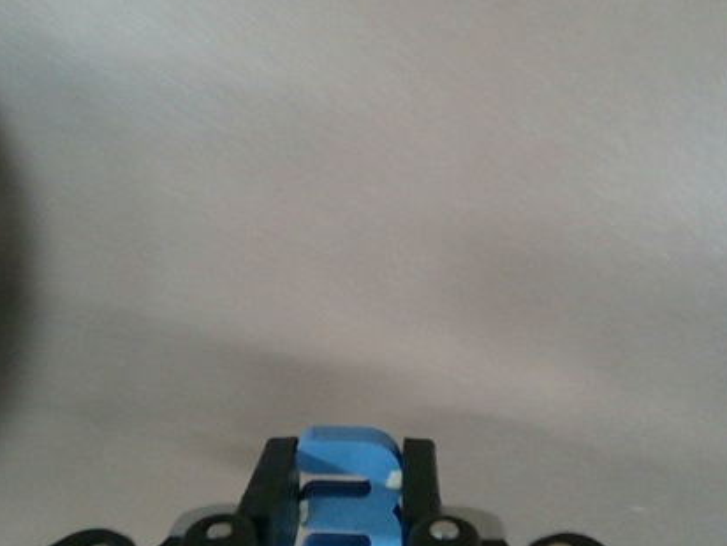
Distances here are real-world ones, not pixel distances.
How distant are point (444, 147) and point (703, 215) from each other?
0.075 m

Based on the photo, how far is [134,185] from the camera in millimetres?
201

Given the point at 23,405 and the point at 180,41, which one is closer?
the point at 180,41

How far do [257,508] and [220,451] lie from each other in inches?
3.34

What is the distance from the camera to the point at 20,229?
0.207 m

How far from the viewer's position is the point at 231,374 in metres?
0.208

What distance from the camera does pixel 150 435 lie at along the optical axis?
0.702 feet

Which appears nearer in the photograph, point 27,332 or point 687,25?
point 687,25

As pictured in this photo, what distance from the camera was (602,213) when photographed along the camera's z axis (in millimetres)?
188

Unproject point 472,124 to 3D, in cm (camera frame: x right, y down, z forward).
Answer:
(3.0, -4.2, 18.8)

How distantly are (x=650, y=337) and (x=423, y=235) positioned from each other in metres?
0.071

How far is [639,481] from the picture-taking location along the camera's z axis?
0.657 ft

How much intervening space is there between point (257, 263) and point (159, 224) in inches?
1.23

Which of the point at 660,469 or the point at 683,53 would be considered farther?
the point at 660,469

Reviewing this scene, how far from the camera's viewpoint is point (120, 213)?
7.99 inches

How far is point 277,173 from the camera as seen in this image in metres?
0.196

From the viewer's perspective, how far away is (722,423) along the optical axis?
0.195m

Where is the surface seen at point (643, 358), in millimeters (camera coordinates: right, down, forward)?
(81, 25, 194)

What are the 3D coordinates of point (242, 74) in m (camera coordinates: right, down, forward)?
(-0.034, -0.056, 0.193)

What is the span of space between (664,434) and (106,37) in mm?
198

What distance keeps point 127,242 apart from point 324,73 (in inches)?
3.01
